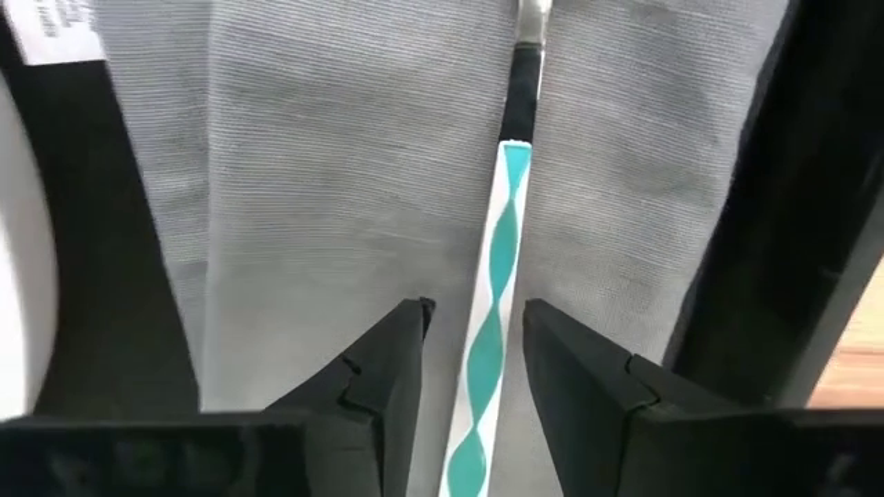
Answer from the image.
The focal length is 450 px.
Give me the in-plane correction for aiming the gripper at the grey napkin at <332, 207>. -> 0.035 meters to the left and 0.029 meters up
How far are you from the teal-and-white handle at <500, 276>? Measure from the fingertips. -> 0.013 meters
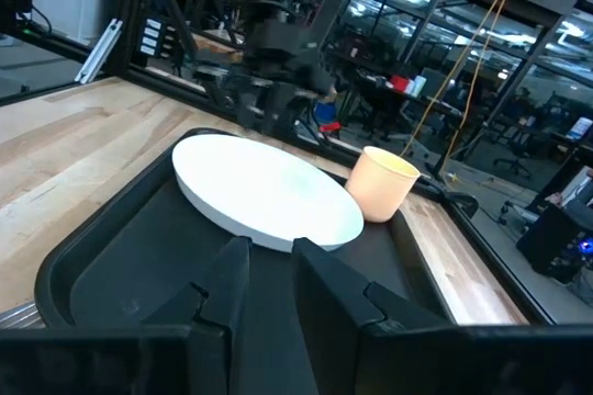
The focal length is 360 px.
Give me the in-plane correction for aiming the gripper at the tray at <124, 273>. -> 0.108 meters to the left and 0.102 meters down
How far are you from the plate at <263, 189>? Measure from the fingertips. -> 0.380 meters
